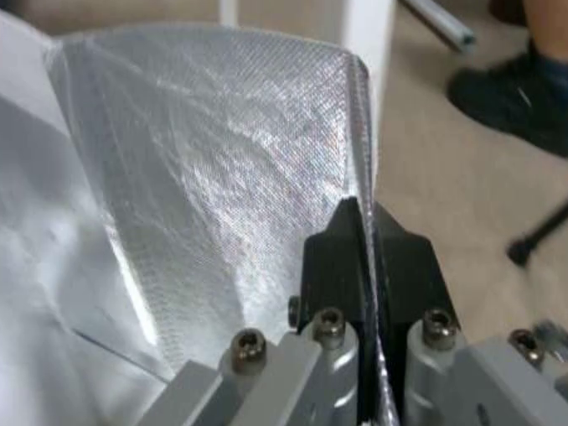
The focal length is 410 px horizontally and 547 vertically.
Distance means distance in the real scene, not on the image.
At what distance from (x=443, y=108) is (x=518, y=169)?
18.5cm

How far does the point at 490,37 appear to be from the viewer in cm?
114.6

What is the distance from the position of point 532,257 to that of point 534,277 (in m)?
0.035

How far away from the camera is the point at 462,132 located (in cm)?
73.6

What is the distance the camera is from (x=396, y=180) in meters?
0.629

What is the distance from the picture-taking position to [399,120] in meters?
0.759

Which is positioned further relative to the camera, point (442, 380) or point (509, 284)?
point (509, 284)

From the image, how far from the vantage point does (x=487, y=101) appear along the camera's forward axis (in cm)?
75.6

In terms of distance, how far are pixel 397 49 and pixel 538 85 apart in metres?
0.341

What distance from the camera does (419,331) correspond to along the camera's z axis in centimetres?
9.2

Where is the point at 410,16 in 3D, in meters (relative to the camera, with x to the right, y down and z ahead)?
(0.365, -0.424, 1.140)

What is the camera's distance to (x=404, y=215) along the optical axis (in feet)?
1.877

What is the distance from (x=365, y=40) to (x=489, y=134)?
2.036ft

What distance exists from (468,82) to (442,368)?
2.681 feet

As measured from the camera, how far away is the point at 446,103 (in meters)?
0.805

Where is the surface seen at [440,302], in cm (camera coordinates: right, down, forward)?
(3.9, 1.7, 9.9)

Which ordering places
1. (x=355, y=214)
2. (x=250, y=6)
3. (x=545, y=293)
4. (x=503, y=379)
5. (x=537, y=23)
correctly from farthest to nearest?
(x=250, y=6) > (x=537, y=23) > (x=545, y=293) > (x=355, y=214) > (x=503, y=379)

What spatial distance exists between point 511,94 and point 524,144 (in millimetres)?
80

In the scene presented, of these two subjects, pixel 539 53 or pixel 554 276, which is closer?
pixel 554 276

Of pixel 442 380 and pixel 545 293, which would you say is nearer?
pixel 442 380

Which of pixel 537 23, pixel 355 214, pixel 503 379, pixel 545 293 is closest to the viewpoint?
pixel 503 379

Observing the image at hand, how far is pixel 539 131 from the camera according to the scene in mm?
724

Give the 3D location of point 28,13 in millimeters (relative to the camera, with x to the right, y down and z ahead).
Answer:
(-568, -335, 969)
